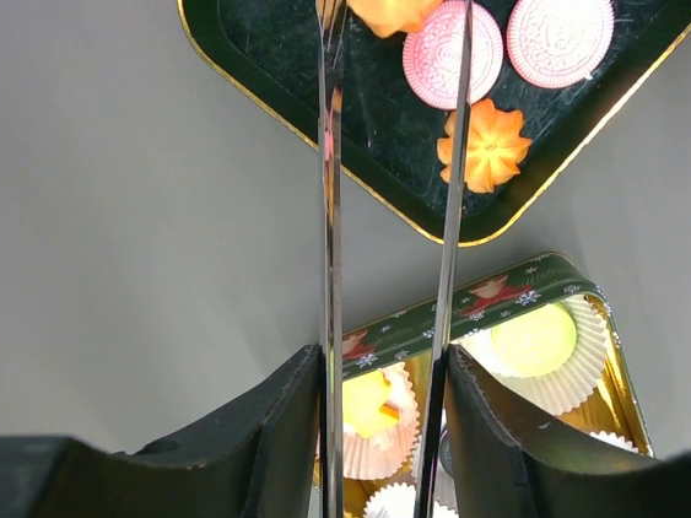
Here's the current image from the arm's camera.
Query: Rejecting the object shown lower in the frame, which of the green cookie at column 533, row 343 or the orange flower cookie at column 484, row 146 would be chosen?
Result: The orange flower cookie
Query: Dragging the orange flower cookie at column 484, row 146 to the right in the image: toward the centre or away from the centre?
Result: Away from the centre
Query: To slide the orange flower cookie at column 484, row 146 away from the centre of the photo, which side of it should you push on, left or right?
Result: Left
